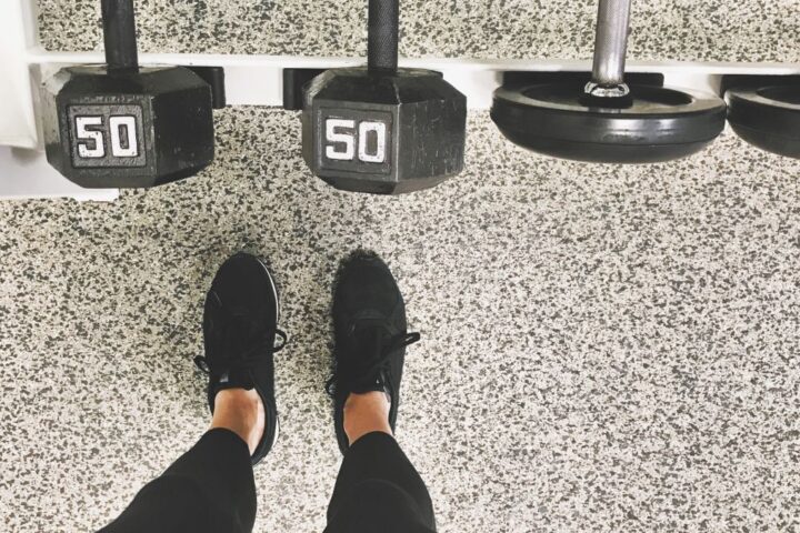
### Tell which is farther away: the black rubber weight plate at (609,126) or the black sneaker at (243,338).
The black sneaker.

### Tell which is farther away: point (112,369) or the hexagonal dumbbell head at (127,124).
Point (112,369).

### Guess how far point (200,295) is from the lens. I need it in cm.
Roughly 129.5 centimeters.

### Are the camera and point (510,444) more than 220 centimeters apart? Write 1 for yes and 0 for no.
0

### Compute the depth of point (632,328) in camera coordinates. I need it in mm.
Roughly 1316 millimeters.

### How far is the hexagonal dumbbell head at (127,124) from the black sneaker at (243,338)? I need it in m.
Roughly 0.383 meters.

